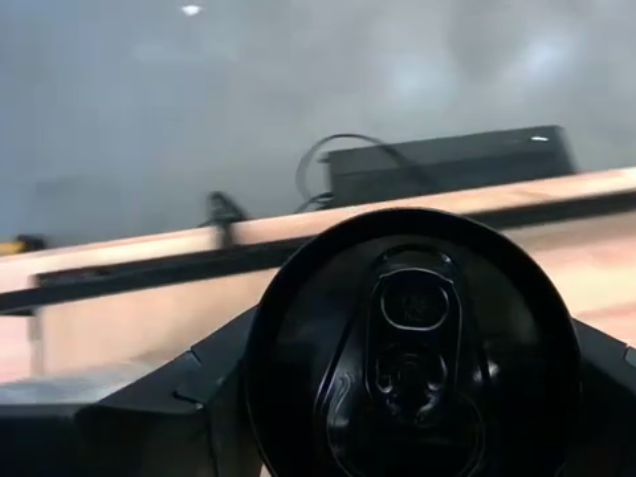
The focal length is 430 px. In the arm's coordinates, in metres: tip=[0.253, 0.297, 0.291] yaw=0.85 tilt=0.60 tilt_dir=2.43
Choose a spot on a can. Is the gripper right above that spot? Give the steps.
Can: at (414, 353)
Going straight down, the gripper lands at: (396, 317)
Offset right in the picture ≈ 0.000 m
Offset up in the picture ≈ -0.009 m
Picture right, in the arm's axes = (cos(yaw), sin(yaw)) = (cos(0.85), sin(0.85)) = (0.660, 0.751)
Picture up, in the arm's axes = (-sin(yaw), cos(yaw)) = (-0.751, 0.660)
Move = offset right · picture right + offset up · picture up = 0.000 · (0.660, 0.751) + (-0.009) · (-0.751, 0.660) = (0.007, -0.006) m
Target = tip + move = (0.253, 0.297) + (0.007, -0.006) = (0.260, 0.291) m
Length of the move = √(0.007² + (-0.006)²) = 0.009 m
Lined up (within 0.02 m)? 0.009 < 0.02, so yes
